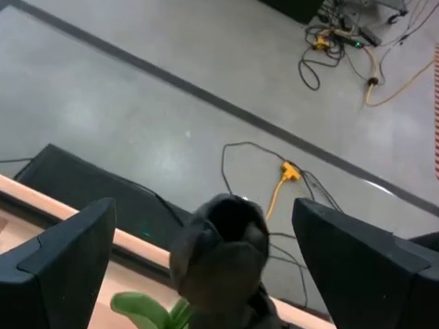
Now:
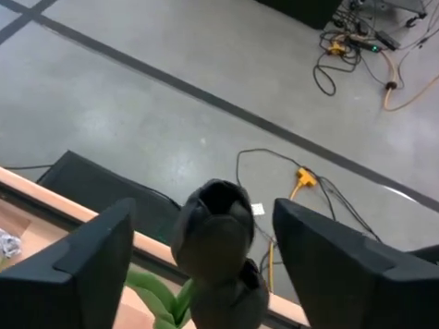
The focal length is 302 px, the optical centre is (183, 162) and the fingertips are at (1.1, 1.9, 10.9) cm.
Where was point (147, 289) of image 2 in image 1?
[141, 315]
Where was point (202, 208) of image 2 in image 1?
[211, 231]
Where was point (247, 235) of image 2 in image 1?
[263, 259]
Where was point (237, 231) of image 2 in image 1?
[254, 259]
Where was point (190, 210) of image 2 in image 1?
[197, 233]
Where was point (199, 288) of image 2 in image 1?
[196, 314]
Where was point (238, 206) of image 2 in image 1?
[254, 229]
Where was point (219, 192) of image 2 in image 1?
[230, 211]
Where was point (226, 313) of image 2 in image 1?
out of view
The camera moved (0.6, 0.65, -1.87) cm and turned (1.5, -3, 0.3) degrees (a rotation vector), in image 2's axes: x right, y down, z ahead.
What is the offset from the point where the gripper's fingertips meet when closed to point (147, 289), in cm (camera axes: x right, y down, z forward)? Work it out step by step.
In image 1: (141, 315)
Lens distortion: small
Without the rotation = (141, 315) rotated by (-1.5, 3, -0.3) degrees = (157, 324)
Parallax in y = 324 - 289 = 35 px
Pixels from centre = 324 - 162 = 162 px
Depth = (focal length * move down - pixels from centre * move ahead) / parallax = (302 * 0.65 - 162 * (-1.87)) / 35 = (196.3 - (-302.94)) / 35 = 499.24 / 35 = 14.3 cm
Right of the camera = (x - centre x) * depth / focal length = (147 - 183) * 14.3 / 302 = -1.7 cm
Down from the camera = (y - centre y) * depth / focal length = (289 - 162) * 14.3 / 302 = 6.0 cm
Offset = (right, down, depth) - fingertips = (-1.7, 6.0, 14.3) - (1.1, 1.9, 10.9) = (-2.8, 4.1, 3.4) cm
Would closing now pinch that exact spot? no
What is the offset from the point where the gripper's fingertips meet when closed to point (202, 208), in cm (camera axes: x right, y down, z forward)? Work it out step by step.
In image 1: (211, 231)
Lens distortion: small
Without the rotation = (211, 231) rotated by (-1.5, 3, -0.3) degrees = (228, 240)
Parallax in y = 240 - 208 = 32 px
Pixels from centre = 240 - 162 = 78 px
Depth = (focal length * move down - pixels from centre * move ahead) / parallax = (302 * 0.65 - 78 * (-1.87)) / 32 = (196.3 - (-145.86)) / 32 = 342.16 / 32 = 10.7 cm
Right of the camera = (x - centre x) * depth / focal length = (202 - 183) * 10.7 / 302 = 0.7 cm
Down from the camera = (y - centre y) * depth / focal length = (208 - 162) * 10.7 / 302 = 1.6 cm
Offset = (right, down, depth) - fingertips = (0.7, 1.6, 10.7) - (1.1, 1.9, 10.9) = (-0.4, -0.3, -0.2) cm
Would closing now pinch that exact spot? yes
